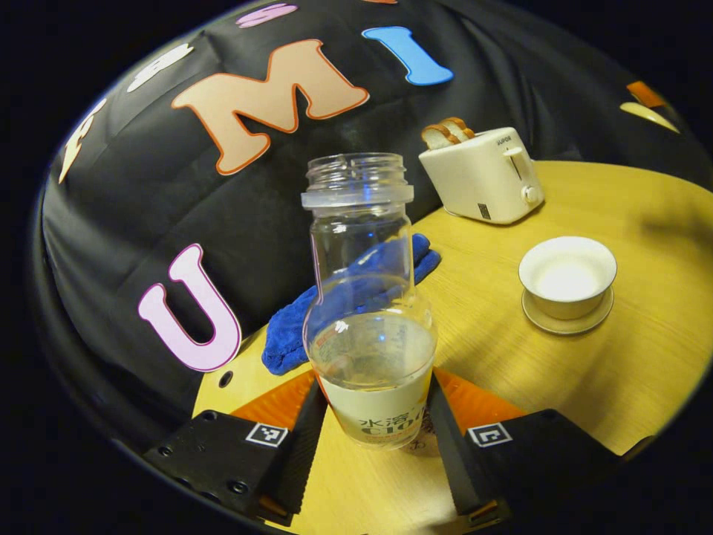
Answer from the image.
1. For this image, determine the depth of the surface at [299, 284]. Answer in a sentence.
The surface at [299, 284] lies at roughly 20.1 inches from the camera.
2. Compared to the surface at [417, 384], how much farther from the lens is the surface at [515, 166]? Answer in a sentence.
The camera's distance to the surface at [515, 166] is greater than its distance to the surface at [417, 384] by 6.6 inches.
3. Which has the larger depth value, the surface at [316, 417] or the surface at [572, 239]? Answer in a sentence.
Of the surface at [316, 417] and the surface at [572, 239], the camera is farther from the surface at [572, 239].
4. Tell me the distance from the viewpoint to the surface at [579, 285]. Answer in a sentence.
The distance from the camera to the surface at [579, 285] is 5.7 inches.
